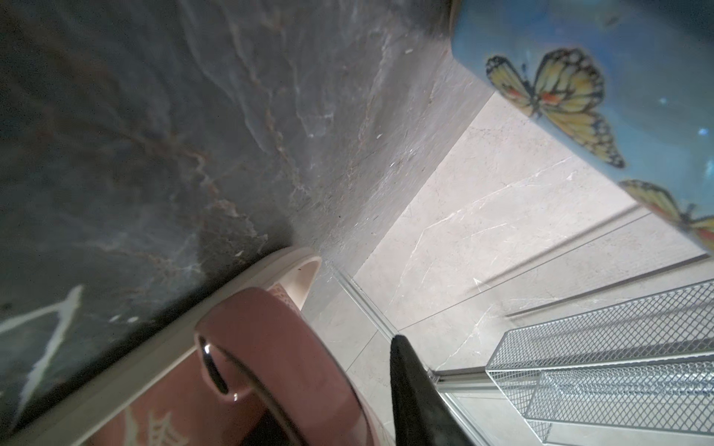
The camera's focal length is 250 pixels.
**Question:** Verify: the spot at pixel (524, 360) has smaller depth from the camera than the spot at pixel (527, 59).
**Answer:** Nope

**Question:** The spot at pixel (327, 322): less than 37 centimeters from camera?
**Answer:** Nope

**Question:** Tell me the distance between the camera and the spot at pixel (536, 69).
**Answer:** ~7 centimeters

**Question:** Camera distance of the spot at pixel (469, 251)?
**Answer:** ~49 centimeters

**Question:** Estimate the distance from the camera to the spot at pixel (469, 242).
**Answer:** ~48 centimeters

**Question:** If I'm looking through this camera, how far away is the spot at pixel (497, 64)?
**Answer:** ~8 centimeters

